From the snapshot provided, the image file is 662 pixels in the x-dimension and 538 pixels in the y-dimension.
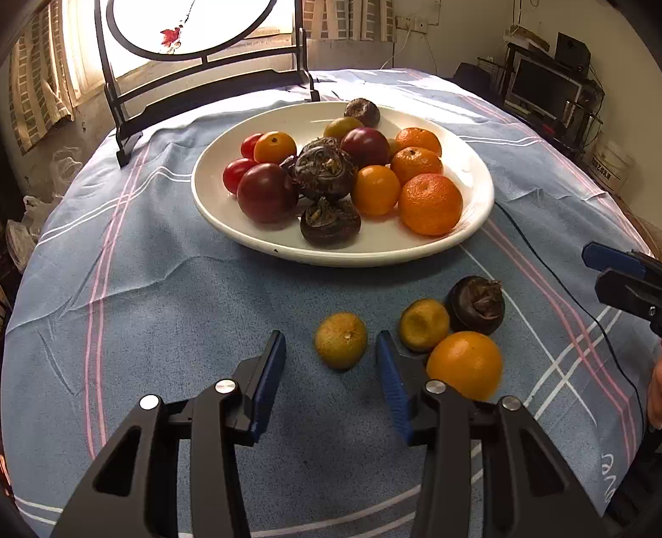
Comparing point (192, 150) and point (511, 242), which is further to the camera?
point (192, 150)

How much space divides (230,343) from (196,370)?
0.026 m

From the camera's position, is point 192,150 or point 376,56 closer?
point 192,150

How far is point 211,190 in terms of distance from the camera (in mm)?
182

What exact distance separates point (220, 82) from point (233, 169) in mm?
322

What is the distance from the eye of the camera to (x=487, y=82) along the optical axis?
86.9 centimetres

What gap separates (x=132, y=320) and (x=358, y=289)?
0.504 feet

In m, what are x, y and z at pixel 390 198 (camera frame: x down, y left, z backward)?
(-0.047, -0.040, -0.168)

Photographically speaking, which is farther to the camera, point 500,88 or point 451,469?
point 500,88

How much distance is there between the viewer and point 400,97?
42.4cm

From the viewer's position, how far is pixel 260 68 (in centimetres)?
84.0

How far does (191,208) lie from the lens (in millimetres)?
202

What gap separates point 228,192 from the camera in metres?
0.194

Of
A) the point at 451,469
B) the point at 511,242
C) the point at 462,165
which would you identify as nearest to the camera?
the point at 451,469

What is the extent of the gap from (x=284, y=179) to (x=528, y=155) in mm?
405

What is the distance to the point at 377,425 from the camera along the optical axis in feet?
0.349

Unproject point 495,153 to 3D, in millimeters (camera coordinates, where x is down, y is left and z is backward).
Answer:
(-168, -237, -294)

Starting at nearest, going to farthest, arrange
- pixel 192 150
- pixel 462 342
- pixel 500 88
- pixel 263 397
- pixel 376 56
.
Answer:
pixel 263 397 < pixel 462 342 < pixel 192 150 < pixel 376 56 < pixel 500 88

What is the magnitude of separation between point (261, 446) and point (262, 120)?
30.1 centimetres

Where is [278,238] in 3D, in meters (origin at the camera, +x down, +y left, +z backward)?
(-0.020, 0.035, -0.168)

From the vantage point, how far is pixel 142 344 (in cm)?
12.7

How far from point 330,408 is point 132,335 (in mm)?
132

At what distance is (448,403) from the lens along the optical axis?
0.066 m
